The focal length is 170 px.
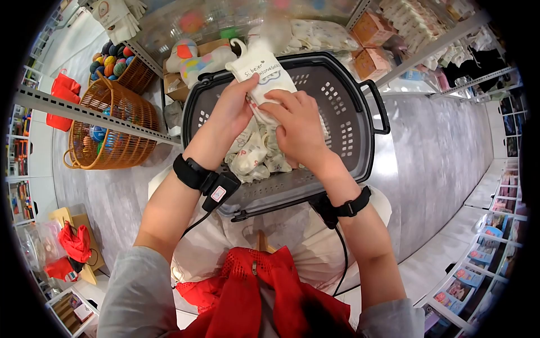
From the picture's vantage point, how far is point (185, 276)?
29.8cm

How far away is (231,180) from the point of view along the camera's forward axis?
24.2cm

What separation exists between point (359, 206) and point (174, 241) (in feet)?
1.008

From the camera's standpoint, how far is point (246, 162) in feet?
1.937

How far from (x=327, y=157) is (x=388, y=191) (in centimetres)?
84.5

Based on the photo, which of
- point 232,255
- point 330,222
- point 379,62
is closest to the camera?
point 330,222

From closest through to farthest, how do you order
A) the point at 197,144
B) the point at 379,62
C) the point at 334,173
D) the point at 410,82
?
the point at 197,144 → the point at 334,173 → the point at 379,62 → the point at 410,82

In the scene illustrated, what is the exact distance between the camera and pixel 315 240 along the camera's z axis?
37.4 cm

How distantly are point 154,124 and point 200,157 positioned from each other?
476mm

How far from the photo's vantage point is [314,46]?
48.5 centimetres

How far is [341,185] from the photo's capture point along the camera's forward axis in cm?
25.3

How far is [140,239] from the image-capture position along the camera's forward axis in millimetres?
193

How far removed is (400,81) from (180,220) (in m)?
1.155

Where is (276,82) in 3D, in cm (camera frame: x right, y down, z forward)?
(1.0, -13.4, 26.4)

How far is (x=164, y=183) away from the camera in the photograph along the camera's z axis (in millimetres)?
229

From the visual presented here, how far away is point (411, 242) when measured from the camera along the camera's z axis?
0.811 meters

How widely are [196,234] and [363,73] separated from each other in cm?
89.3

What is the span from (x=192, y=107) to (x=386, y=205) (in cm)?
51.8

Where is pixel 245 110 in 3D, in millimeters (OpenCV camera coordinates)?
(-42, -91, 283)

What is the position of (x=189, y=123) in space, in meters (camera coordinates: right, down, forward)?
(-0.203, -0.102, 0.393)

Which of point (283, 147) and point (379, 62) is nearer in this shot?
point (283, 147)

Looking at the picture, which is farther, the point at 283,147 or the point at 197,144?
the point at 283,147

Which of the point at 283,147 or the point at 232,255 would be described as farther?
the point at 232,255
